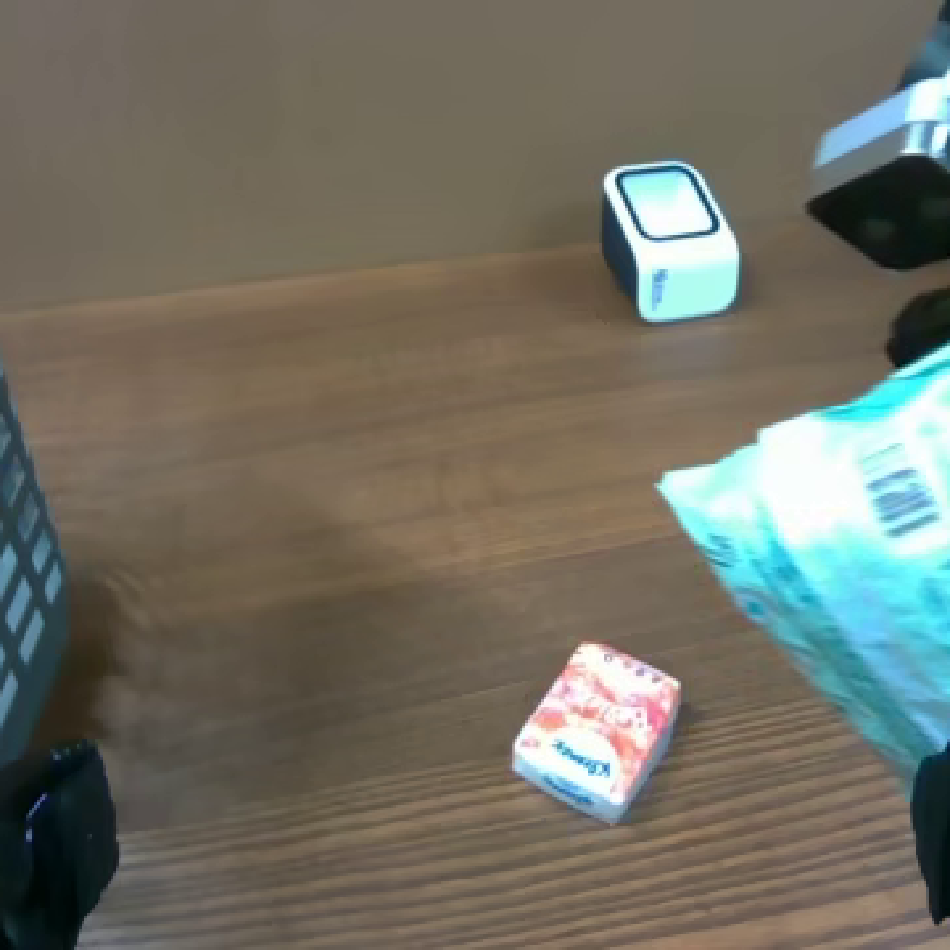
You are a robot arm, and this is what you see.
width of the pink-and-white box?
6.0cm.
